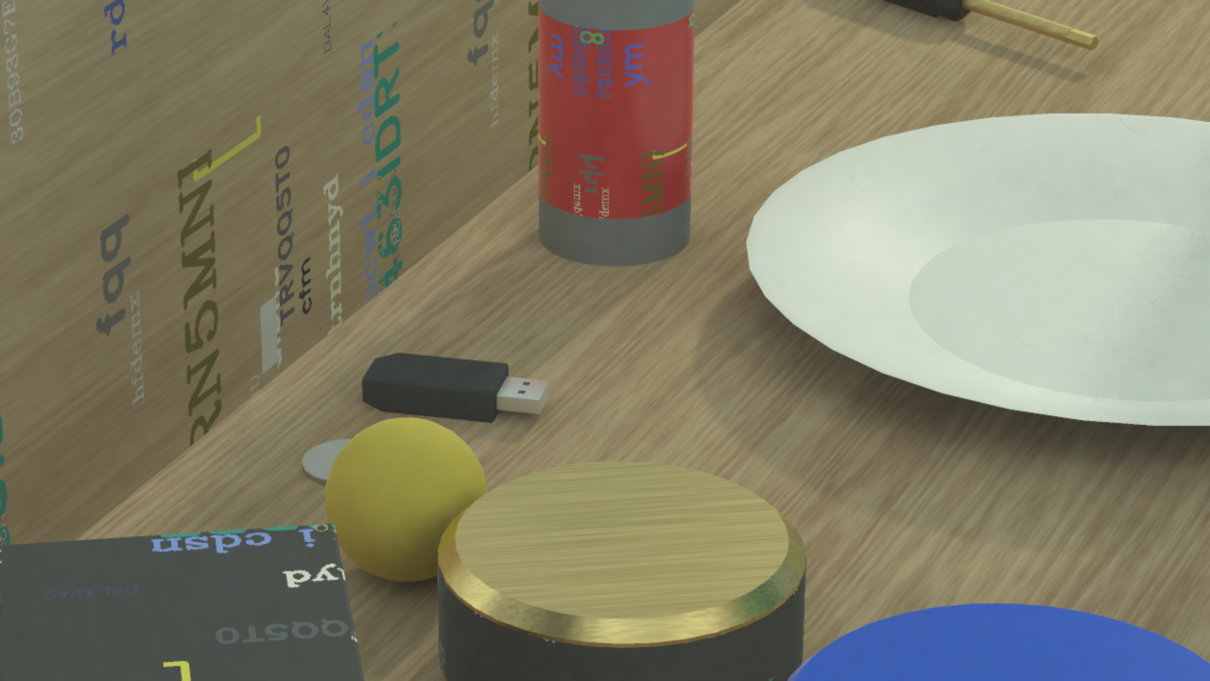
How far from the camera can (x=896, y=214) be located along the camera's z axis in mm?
1090

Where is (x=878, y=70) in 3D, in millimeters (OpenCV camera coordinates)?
(90, -89, 1227)

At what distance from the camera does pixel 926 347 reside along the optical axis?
1015mm

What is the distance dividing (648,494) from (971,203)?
26.1 centimetres

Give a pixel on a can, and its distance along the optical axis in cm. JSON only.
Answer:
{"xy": [620, 580], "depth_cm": 83.6}

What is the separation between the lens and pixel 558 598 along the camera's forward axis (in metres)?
0.828

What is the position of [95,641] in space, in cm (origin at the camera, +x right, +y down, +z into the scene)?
(-10.3, 6.1, 75.4)

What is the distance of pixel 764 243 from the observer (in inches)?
41.29

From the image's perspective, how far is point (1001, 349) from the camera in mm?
1021

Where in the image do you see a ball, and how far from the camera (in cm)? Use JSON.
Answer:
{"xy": [400, 496], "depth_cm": 88.3}

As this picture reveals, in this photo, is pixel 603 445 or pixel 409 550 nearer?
pixel 409 550

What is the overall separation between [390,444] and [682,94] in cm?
21.6

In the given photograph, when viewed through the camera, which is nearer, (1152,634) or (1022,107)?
(1152,634)

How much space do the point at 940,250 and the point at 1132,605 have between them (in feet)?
0.677

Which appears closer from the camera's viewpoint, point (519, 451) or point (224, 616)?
point (224, 616)

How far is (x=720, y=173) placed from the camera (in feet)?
3.756

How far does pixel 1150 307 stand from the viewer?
1.047m

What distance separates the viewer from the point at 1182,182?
1.113 m

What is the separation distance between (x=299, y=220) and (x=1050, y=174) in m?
0.456
